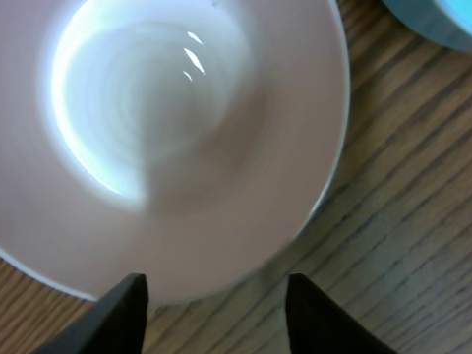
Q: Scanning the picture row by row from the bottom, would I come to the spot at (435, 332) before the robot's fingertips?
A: yes
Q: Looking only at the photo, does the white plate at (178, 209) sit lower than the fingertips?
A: no
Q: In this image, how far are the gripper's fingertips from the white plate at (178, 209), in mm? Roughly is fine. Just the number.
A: 52
